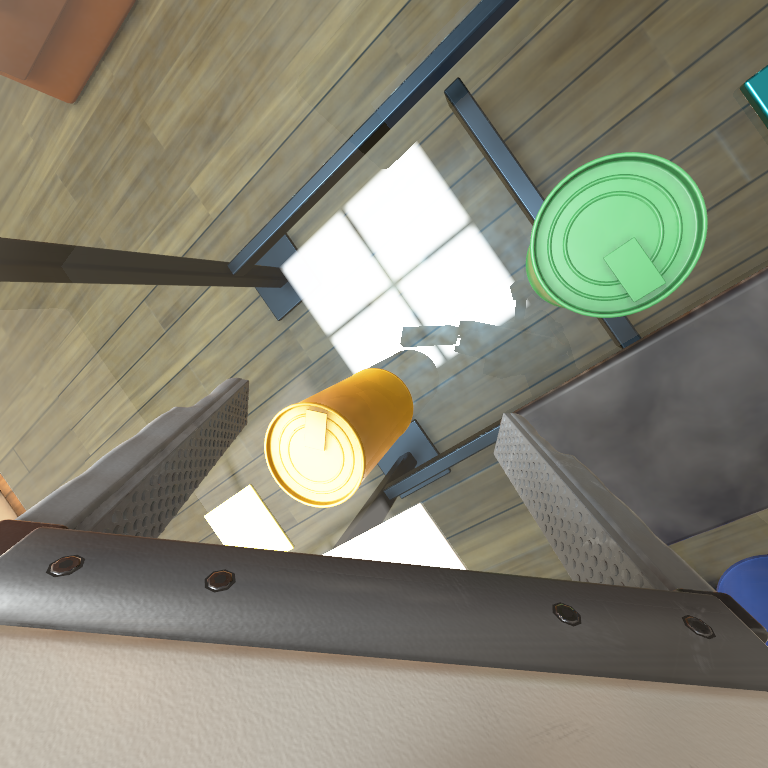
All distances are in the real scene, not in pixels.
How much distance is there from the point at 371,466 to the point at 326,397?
0.171 feet

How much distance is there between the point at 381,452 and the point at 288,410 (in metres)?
0.069

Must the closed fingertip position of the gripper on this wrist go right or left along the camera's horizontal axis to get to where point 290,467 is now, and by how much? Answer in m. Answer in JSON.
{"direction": "left", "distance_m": 0.055}

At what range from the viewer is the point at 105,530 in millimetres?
93

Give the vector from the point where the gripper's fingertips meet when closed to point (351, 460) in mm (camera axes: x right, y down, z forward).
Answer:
(-15, 28, 34)

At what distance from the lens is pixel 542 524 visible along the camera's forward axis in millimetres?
153

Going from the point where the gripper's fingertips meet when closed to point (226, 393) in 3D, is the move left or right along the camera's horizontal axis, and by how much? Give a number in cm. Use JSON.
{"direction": "left", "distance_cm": 6.5}

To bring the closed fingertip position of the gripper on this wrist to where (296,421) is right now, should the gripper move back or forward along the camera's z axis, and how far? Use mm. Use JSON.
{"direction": "forward", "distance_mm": 40}

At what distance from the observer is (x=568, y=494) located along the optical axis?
0.452 ft

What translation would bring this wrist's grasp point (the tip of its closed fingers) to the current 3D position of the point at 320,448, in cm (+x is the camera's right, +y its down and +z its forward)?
(-3.4, 2.2, 3.7)

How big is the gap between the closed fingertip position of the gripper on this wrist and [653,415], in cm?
20.2

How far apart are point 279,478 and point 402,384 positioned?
13.1 cm

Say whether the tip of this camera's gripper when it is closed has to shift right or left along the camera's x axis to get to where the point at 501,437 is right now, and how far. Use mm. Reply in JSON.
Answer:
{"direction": "right", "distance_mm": 64}

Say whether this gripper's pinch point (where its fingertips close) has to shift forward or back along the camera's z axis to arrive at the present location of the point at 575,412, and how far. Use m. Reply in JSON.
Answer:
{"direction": "forward", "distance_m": 0.085}

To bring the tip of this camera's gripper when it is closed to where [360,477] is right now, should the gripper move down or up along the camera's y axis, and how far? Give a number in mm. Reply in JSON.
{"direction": "down", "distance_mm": 38}

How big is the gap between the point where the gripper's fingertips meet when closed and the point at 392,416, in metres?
0.087

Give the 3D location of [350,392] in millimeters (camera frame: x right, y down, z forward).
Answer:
(-23, 6, 272)

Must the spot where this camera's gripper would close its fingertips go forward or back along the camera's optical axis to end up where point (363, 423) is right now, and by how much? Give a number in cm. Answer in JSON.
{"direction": "forward", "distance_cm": 4.1}

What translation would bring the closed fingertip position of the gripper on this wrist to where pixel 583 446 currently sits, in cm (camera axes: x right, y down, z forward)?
(15.0, 2.8, 8.8)

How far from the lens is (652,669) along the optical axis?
61 millimetres
